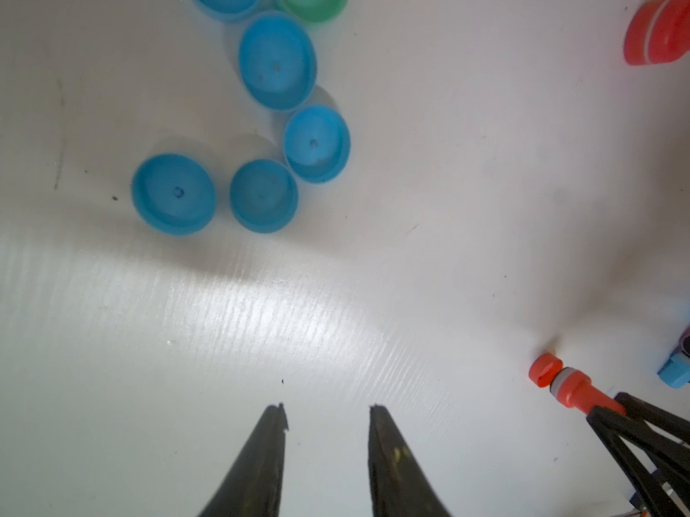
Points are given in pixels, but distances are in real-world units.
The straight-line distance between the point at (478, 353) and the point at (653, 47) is 0.175 metres.
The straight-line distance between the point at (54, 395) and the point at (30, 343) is 0.024 metres.
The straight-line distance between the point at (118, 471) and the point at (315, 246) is 0.139 metres.
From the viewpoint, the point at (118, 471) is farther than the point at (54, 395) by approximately 0.024 metres.
